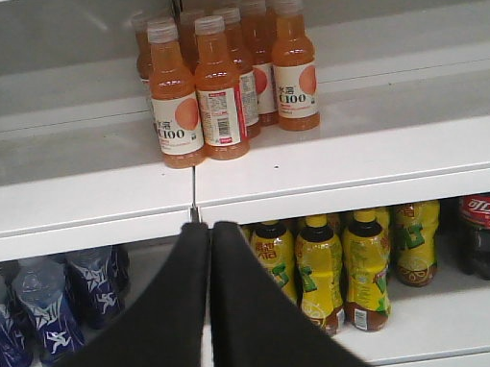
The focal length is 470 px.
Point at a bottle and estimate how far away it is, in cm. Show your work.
Location: (366, 246)
Edges: (347, 270), (387, 269)
Apparent span = sqrt((387 - 347)**2 + (270 - 269)**2) = 40 px
Physical span ~ 5.6 cm
Distance = focal length * physical span / apparent span = 470 * 5.6 / 40 = 65.8 cm
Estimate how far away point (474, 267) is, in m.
0.792
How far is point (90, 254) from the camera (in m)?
0.766
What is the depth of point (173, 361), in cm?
6.2
